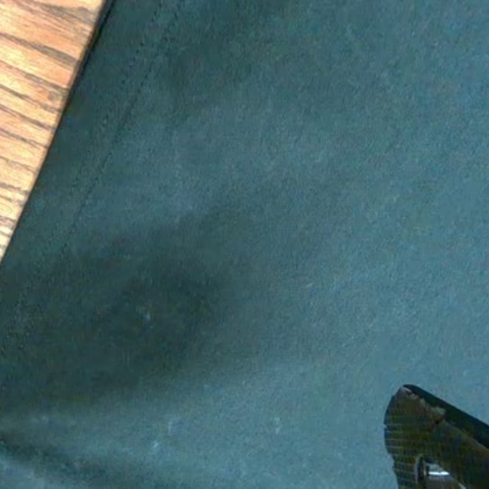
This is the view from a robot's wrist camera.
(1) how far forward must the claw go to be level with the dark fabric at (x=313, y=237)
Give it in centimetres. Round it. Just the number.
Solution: 8
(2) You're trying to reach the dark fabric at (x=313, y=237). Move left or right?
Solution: right
